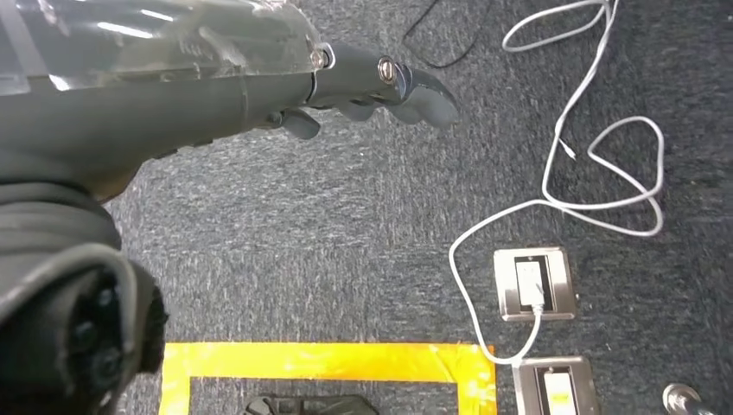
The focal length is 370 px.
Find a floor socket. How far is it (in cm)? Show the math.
Location: (553, 379)
Edge pixels: (515, 388), (594, 385)
Span in the image = √((594 - 515)² + (388 - 385)²) = 79 px
Actual span ≈ 12.5 cm
Distance = focal length · actual span / span in the image = 370 · 12.5 / 79 = 58.5 cm
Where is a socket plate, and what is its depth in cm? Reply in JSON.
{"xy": [548, 255], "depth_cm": 66.6}
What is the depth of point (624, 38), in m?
0.736
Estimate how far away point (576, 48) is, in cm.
74.8
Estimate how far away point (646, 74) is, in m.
0.712
